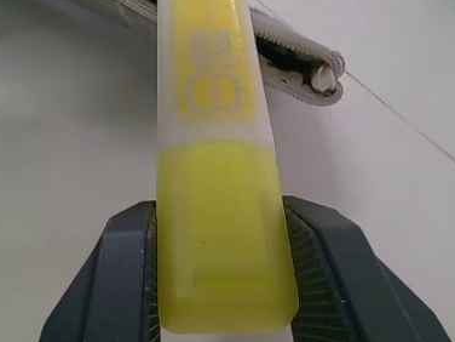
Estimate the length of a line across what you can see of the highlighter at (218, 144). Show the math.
True size ≈ 2.4 cm
Edge pixels: (160, 147), (272, 142)
Size in pixels = √((272 − 160)² + (147 − 142)²) = 112 px
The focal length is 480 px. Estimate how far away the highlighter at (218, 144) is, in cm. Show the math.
Distance from the camera = focal length × true size / size in pixels = 480 × 2.4 / 112 = 10.3 cm
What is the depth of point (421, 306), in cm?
6.3
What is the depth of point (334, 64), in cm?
16.5
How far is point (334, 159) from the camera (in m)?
0.23
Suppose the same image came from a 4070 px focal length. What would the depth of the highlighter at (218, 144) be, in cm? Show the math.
Distance from the camera = focal length × true size / size in pixels = 4070 × 2.4 / 112 = 87.2 cm
